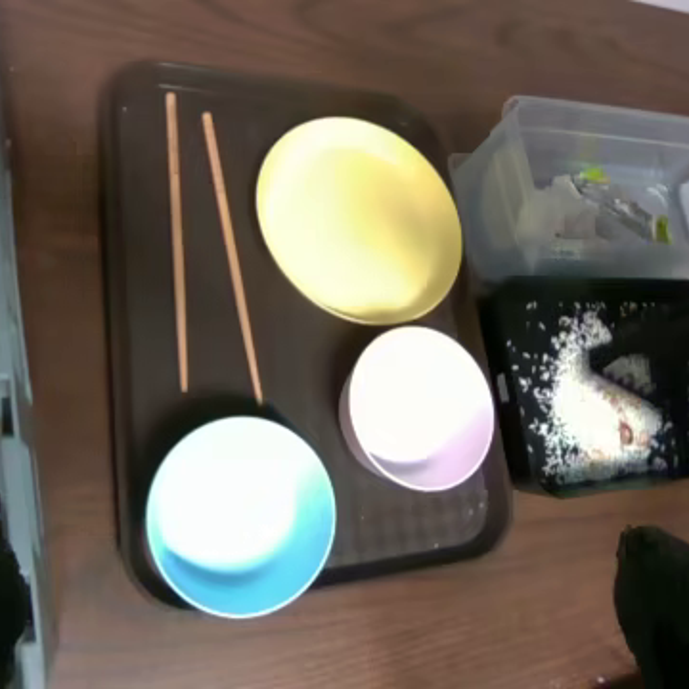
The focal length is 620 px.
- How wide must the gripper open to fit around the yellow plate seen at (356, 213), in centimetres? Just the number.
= 18.5
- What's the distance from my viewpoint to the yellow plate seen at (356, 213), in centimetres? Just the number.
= 52.6
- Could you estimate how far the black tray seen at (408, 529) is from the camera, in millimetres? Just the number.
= 470
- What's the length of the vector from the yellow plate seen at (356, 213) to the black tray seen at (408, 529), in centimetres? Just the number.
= 25.9
